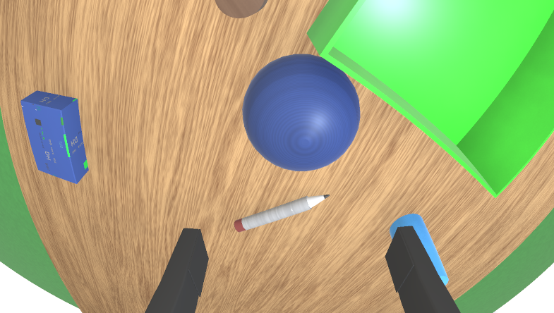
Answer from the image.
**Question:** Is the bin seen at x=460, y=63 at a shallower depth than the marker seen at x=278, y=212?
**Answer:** Yep

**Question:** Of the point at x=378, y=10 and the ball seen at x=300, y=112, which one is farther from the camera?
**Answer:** The point at x=378, y=10

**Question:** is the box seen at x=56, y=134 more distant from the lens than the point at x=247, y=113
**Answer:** Yep

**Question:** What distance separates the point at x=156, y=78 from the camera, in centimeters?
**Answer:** 17.5 centimeters

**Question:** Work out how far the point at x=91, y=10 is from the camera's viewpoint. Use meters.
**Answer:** 0.143 meters

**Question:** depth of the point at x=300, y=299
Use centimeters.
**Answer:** 34.4 centimeters

